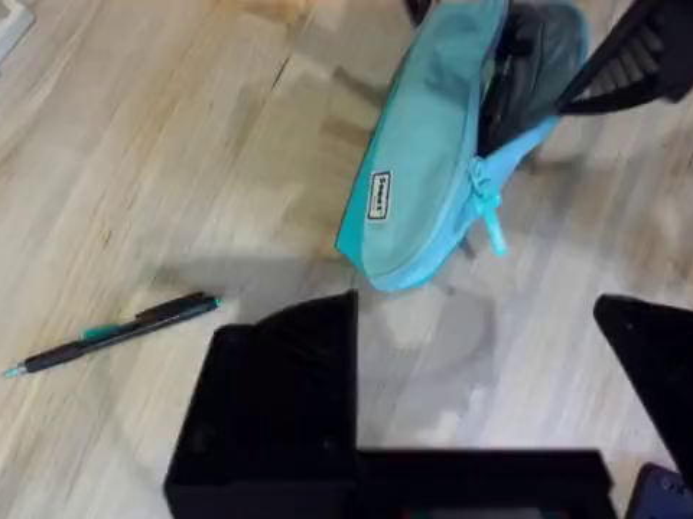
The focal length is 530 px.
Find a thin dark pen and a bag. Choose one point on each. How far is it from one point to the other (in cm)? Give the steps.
Thin dark pen: at (119, 335), depth ≈ 35.6 cm
Bag: at (429, 159), depth ≈ 33.1 cm
Offset across the image ≈ 23.6 cm
Depth offset = 35.6 - 33.1 = 2.5 cm
Distance = sqrt(offset across the image^2 + depth offset^2) = sqrt(23.6^2 + 2.5^2) = 23.7 cm
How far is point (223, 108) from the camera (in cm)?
38.9
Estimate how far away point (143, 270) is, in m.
0.37
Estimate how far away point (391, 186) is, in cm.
34.9
